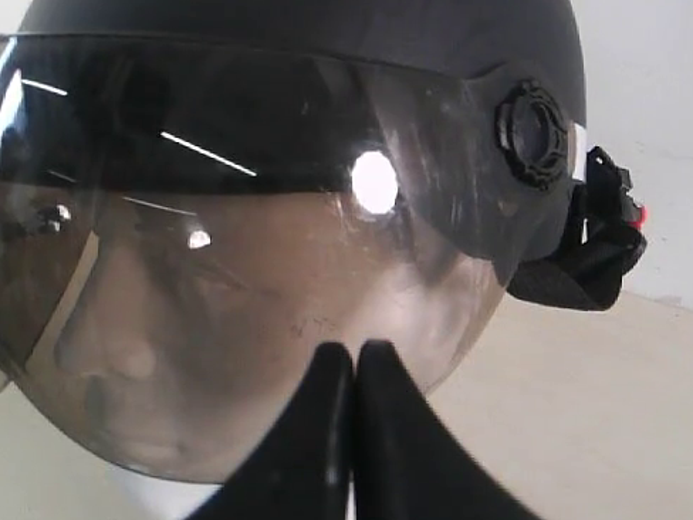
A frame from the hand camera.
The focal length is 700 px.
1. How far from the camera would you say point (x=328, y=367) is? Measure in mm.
106 millimeters
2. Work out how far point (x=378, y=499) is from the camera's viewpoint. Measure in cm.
8.0 centimeters
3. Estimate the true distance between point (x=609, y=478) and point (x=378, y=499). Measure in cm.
48.1 centimeters
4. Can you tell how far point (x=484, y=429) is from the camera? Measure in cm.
55.7 centimeters
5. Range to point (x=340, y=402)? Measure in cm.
9.6 centimeters
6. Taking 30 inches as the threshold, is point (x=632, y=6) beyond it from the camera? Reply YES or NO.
NO
